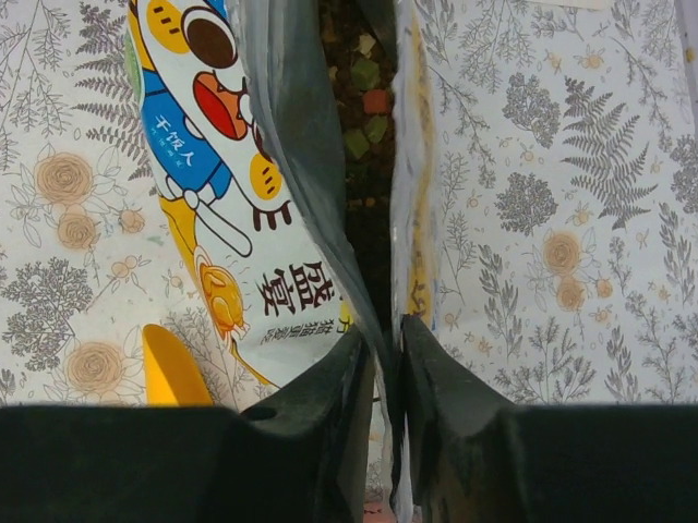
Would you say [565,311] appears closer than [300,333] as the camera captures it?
No

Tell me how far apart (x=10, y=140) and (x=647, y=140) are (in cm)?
56.1

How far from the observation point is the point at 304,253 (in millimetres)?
233

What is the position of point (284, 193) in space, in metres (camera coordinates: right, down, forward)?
(-0.031, -0.033, 0.233)

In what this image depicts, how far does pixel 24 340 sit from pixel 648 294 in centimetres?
55.0

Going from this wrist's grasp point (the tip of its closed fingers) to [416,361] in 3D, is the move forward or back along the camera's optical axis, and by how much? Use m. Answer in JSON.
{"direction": "back", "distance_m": 0.046}

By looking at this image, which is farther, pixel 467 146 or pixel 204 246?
pixel 467 146

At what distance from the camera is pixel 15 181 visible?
0.38 meters

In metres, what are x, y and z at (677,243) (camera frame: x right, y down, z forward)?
(0.338, -0.019, 0.454)

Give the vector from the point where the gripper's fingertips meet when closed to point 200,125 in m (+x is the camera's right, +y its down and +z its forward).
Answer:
(-0.088, -0.089, 0.099)

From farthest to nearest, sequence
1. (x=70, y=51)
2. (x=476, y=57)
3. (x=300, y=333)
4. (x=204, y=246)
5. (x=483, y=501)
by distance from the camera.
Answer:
(x=476, y=57), (x=70, y=51), (x=204, y=246), (x=300, y=333), (x=483, y=501)

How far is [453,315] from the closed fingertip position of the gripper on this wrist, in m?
0.28

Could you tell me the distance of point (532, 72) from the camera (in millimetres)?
435

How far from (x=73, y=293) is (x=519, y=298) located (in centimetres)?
37.3

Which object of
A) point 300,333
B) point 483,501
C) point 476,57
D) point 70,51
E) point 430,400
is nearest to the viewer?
point 483,501

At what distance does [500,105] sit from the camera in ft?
1.41

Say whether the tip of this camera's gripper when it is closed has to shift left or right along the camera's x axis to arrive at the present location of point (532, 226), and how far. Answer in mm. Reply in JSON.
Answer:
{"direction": "right", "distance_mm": 161}

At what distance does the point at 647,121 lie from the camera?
0.45 metres

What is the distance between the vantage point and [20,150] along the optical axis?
37.7 centimetres

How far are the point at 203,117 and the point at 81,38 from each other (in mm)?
219

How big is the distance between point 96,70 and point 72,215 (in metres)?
0.12

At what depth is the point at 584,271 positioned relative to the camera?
1.439 feet

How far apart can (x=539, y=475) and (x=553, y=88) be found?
0.48 metres

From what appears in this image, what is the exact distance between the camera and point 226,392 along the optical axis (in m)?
0.39

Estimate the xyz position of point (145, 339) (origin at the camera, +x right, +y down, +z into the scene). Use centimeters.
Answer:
(-13.8, 5.4, 33.5)

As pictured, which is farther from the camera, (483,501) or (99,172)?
(99,172)

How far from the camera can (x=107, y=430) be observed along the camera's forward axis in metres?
0.04
